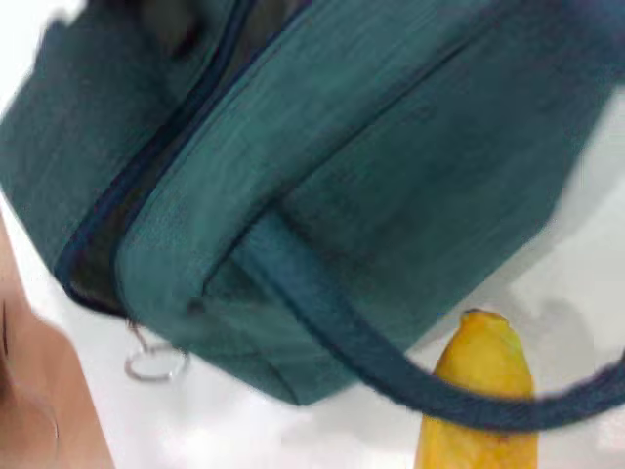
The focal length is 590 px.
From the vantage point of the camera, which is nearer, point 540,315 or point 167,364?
point 540,315

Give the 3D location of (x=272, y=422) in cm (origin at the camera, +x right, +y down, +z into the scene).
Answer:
(-2.9, 11.5, 36.9)

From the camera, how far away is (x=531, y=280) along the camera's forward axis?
1.042ft

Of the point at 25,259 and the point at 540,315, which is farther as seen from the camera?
the point at 25,259

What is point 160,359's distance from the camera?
1.313 feet

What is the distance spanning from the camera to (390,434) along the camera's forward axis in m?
0.346

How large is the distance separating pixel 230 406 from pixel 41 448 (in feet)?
0.508

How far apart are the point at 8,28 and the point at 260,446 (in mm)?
454

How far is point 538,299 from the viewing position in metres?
0.314

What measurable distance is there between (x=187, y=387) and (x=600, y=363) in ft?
0.810

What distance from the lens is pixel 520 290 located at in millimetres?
319

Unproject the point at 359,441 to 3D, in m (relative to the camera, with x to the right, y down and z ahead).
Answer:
(0.024, 0.121, 0.351)

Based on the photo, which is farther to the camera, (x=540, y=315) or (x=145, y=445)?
(x=145, y=445)

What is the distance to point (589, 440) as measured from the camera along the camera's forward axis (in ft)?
1.010

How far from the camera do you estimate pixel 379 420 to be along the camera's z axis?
0.349m

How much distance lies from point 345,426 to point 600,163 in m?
0.207

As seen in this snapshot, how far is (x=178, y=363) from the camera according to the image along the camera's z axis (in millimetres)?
395

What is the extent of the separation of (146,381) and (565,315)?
10.50 inches

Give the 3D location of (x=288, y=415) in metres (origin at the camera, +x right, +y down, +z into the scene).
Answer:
(-0.019, 0.111, 0.367)

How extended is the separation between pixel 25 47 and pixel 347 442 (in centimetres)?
44.7

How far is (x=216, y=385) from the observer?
0.384 meters
